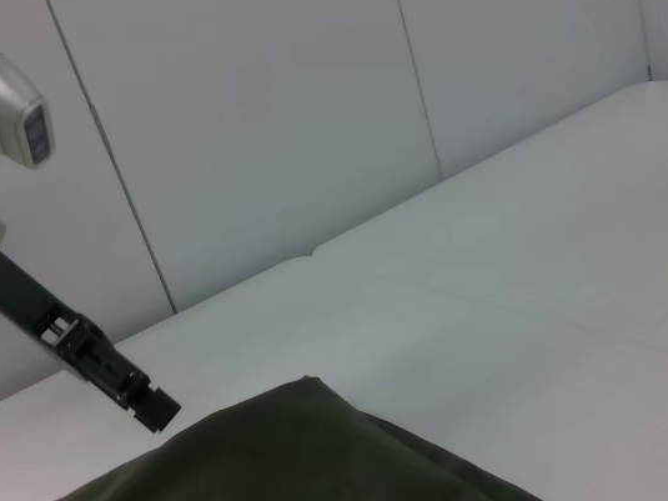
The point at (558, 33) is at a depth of 1031mm.
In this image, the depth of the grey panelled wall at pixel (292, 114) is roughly 855mm.
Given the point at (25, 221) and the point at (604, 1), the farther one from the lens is the point at (604, 1).
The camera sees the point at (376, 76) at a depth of 904mm.
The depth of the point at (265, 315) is 717mm.
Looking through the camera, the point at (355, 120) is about 897mm away.
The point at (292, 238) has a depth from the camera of 875mm.
